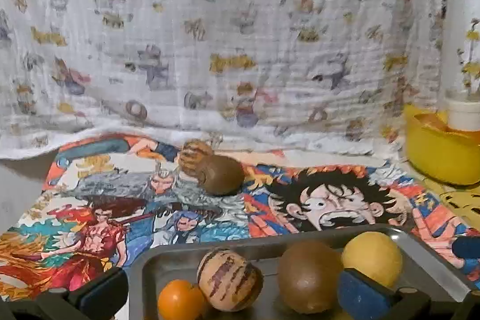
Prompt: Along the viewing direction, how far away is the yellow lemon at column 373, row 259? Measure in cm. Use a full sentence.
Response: In this image, the depth of the yellow lemon at column 373, row 259 is roughly 24.6 centimeters.

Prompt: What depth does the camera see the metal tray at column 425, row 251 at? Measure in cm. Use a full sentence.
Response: The z-distance from the camera to the metal tray at column 425, row 251 is 30.6 centimeters.

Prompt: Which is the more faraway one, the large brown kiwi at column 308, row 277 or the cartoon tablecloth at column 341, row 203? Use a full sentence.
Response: Of the large brown kiwi at column 308, row 277 and the cartoon tablecloth at column 341, row 203, the more distant from the viewpoint is the cartoon tablecloth.

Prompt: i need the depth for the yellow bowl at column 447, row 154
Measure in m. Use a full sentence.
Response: The distance between the lens and the yellow bowl at column 447, row 154 is 0.453 meters.

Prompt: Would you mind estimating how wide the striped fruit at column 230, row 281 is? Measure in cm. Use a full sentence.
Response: The real-world width of the striped fruit at column 230, row 281 is close to 5.0 centimeters.

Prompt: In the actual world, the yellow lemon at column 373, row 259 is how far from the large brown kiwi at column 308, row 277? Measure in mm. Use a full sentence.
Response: The direct distance between the yellow lemon at column 373, row 259 and the large brown kiwi at column 308, row 277 works out to 59 millimeters.

